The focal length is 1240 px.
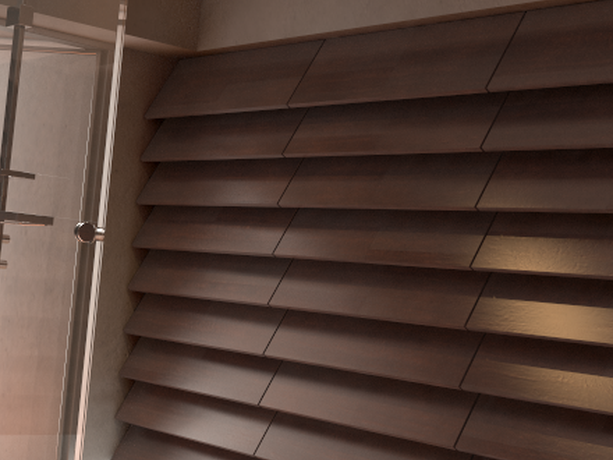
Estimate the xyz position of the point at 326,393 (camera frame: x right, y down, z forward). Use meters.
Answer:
(0.07, 0.59, 4.43)

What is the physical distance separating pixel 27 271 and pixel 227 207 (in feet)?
8.13

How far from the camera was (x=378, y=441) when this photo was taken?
14.0 ft

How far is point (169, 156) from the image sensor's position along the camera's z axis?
5.25m

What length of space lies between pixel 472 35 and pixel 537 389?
4.04 ft

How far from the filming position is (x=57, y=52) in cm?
265

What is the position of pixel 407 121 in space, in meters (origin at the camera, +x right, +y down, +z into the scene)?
(0.35, -0.37, 4.28)

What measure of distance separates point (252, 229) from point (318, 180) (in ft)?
1.33

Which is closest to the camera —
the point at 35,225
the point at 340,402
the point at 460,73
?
the point at 35,225

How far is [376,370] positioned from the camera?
4.19 metres

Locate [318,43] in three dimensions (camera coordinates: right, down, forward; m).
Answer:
(0.05, -0.72, 4.82)

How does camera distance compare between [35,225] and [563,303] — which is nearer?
[35,225]

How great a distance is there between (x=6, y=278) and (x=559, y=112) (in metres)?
1.91

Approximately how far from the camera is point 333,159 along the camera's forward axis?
181 inches

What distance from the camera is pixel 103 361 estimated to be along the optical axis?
17.5 ft

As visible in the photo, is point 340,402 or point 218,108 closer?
point 340,402

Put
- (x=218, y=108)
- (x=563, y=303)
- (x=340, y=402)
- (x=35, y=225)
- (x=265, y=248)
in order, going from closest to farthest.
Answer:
(x=35, y=225)
(x=563, y=303)
(x=340, y=402)
(x=265, y=248)
(x=218, y=108)

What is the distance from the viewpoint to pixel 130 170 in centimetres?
540

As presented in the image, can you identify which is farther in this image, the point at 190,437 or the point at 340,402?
the point at 190,437

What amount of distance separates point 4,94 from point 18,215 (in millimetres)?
256

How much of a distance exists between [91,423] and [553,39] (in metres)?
2.63

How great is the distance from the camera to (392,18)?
14.5 ft

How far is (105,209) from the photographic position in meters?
2.74
